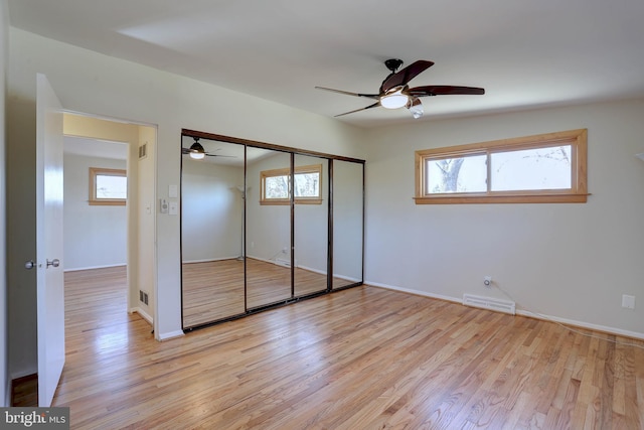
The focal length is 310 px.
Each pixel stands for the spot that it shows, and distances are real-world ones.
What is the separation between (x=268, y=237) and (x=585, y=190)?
3.58 m

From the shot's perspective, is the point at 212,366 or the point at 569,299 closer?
the point at 212,366

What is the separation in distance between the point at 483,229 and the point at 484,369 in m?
1.99

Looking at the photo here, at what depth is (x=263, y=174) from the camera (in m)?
3.80

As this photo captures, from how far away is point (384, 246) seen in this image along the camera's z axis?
4898 millimetres

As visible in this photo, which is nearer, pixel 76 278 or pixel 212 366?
pixel 212 366

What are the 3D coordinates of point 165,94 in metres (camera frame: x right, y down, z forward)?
(-1.46, -1.13, 2.93)

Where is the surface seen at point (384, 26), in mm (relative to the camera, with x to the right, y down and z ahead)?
(421, -1259, 2098)

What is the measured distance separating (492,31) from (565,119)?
2048 millimetres

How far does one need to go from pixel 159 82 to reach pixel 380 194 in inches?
129

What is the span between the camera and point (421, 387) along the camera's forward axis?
2.22 m

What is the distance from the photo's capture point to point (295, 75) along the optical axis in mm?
2924

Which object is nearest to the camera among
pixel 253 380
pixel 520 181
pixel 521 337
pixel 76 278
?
pixel 253 380

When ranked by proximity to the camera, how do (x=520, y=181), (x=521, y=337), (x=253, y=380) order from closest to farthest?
(x=253, y=380), (x=521, y=337), (x=520, y=181)

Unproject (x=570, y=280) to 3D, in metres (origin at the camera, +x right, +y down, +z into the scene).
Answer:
(2.73, 0.72, 3.45)

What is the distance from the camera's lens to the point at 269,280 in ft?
13.2

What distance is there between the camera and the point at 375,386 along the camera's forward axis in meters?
2.22

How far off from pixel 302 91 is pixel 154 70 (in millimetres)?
1408

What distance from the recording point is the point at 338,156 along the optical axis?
4652 mm

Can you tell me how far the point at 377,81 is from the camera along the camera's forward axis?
301 cm

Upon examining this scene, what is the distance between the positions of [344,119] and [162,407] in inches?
151

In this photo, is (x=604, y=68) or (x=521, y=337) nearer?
(x=604, y=68)

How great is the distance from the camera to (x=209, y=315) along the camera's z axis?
3350 millimetres
